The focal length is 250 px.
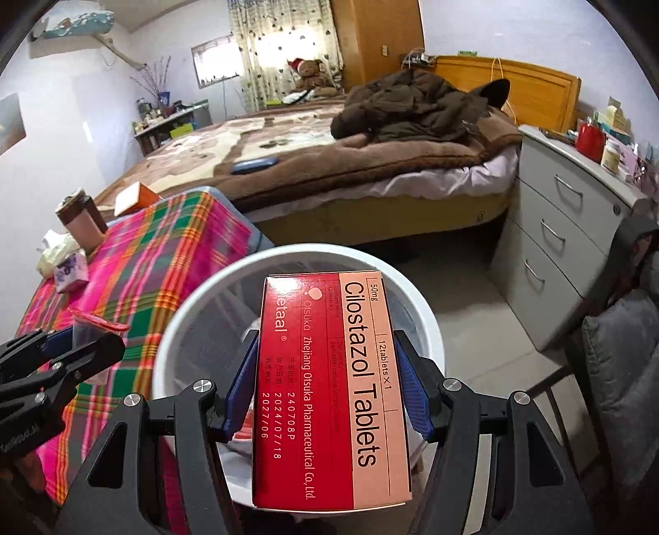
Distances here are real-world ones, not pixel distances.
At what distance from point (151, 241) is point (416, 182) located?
58.2cm

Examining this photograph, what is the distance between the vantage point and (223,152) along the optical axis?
0.875 meters

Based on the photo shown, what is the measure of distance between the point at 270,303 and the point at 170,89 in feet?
9.809

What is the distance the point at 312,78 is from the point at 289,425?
264.1 cm

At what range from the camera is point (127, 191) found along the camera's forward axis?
17.92 inches

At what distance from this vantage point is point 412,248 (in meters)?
0.978

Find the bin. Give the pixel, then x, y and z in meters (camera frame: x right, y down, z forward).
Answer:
(198, 313), at (-0.124, 0.039, 0.230)

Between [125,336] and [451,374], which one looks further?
[451,374]

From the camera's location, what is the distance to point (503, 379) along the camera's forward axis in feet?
1.816

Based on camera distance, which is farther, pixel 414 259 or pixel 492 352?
pixel 414 259

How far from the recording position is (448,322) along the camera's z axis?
2.379 ft

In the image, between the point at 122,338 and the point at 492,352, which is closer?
the point at 122,338

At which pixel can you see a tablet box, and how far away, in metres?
[332, 391], 0.088 metres

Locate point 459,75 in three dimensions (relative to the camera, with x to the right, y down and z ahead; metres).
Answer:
(0.776, -1.123, 0.948)

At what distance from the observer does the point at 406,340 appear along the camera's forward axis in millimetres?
100

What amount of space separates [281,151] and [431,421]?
2.729 feet

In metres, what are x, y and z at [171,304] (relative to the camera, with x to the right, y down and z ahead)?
(-0.166, 0.033, 0.242)

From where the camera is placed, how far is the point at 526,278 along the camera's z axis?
0.598 meters

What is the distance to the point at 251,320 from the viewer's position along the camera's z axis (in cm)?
28.5
